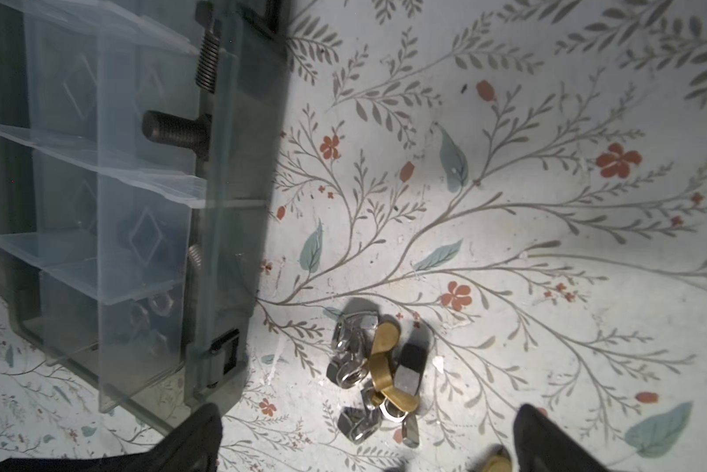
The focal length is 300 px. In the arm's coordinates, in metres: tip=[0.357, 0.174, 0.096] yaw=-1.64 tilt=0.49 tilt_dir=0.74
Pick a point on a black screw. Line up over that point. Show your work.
Black screw: pixel (176, 131)
Going straight down, the gripper lands at: (417, 325)
Offset right in the picture ≈ -0.129 m
Offset up in the picture ≈ 0.102 m
Picture right, in the arm's axes = (cos(yaw), sin(yaw)) = (cos(-1.64), sin(-1.64)) = (-0.069, -0.998)
Picture up, in the arm's axes = (-sin(yaw), cos(yaw)) = (0.998, -0.069)
Move = offset right * picture right + offset up * picture up = -0.129 * (-0.069, -0.998) + 0.102 * (0.998, -0.069) = (0.111, 0.122) m
Target = tip + move = (0.357, 0.174) + (0.111, 0.122) = (0.468, 0.296) m
Distance to move = sqrt(0.111^2 + 0.122^2) = 0.165 m
Already lined up (within 0.02 m)? 0.165 >= 0.02, so no
